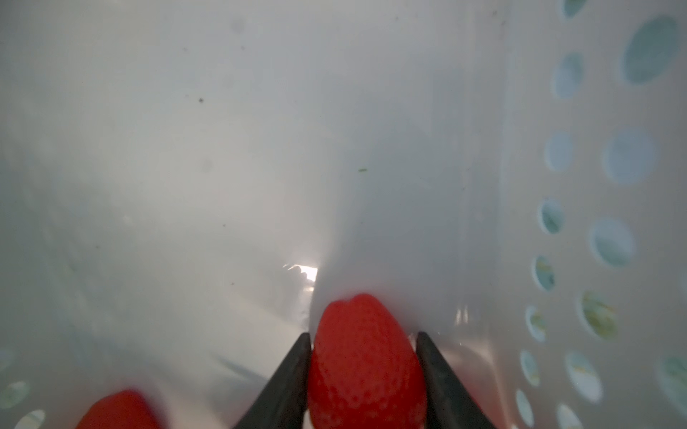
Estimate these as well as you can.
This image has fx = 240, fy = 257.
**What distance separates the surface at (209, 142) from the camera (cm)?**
8.5cm

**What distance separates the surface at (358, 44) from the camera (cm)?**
7.4cm

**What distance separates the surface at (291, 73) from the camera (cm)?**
7.7cm

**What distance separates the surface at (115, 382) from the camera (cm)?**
11.9cm

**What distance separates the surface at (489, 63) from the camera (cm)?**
7.2cm

